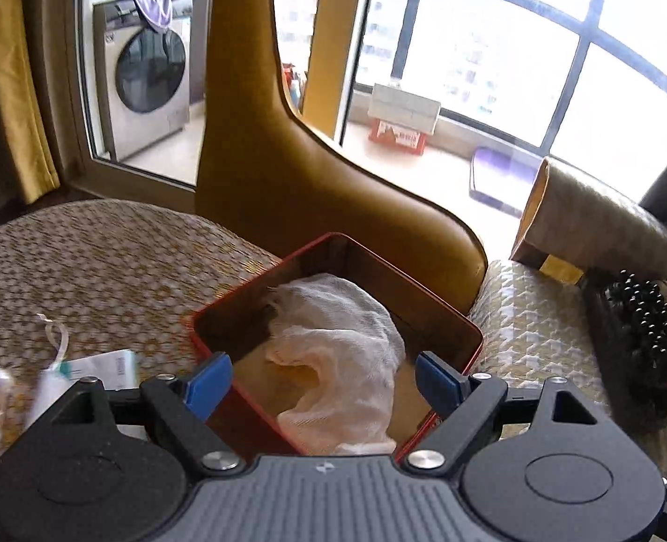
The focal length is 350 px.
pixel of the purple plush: No purple plush visible
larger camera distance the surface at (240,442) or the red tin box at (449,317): The red tin box at (449,317)
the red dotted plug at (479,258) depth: No red dotted plug in view
